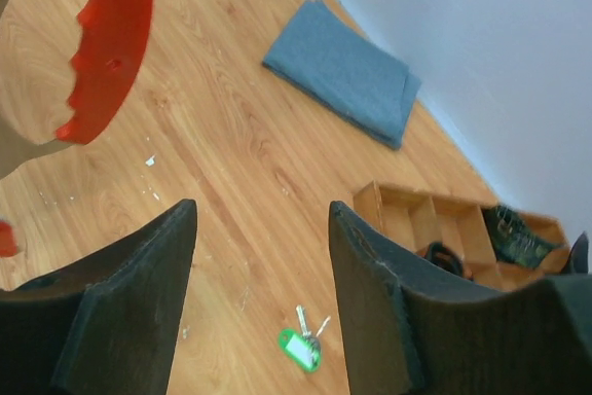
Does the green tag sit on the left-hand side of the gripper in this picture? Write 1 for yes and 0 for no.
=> 0
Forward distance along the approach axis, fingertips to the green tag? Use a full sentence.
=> The axial distance from the jaws to the green tag is 31 mm.
